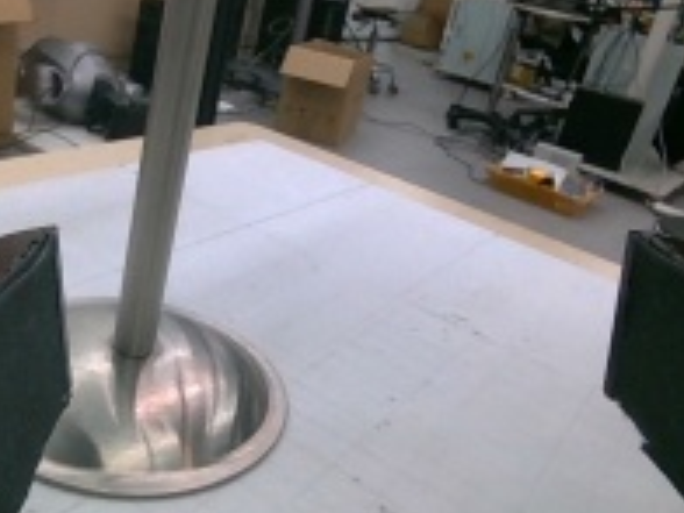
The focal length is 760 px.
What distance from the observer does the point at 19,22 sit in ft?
6.37

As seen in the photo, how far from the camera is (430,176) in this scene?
2940 mm

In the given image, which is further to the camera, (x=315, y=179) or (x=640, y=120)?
(x=640, y=120)

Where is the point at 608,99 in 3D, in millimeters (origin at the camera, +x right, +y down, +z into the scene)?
(1160, -692, 3431)

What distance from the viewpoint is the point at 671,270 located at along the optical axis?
3.62 inches

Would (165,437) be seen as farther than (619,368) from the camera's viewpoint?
Yes

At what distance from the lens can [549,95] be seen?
3.85 meters

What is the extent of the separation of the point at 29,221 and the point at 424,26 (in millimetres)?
4441

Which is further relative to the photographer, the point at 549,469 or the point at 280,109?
the point at 280,109

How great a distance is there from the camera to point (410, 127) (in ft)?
11.89

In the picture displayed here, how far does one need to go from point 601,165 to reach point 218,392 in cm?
342.9

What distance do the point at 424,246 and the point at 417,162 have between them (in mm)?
2524

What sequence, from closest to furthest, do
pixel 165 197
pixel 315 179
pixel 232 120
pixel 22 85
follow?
1. pixel 165 197
2. pixel 315 179
3. pixel 22 85
4. pixel 232 120

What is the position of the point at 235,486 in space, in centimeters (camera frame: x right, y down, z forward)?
(-4.2, 9.0, 29.6)

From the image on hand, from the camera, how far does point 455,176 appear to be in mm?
3016

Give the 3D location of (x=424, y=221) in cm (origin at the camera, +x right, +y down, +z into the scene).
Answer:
(6.6, -2.9, 64.1)

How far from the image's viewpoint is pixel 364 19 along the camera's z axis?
13.061 ft

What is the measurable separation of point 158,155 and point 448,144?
128.96 inches

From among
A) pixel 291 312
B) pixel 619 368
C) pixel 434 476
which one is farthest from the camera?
pixel 291 312

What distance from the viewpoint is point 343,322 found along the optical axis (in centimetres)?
44.3

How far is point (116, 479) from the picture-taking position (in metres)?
0.28

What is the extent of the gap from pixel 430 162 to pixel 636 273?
3.06 m

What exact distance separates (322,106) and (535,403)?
2.59m
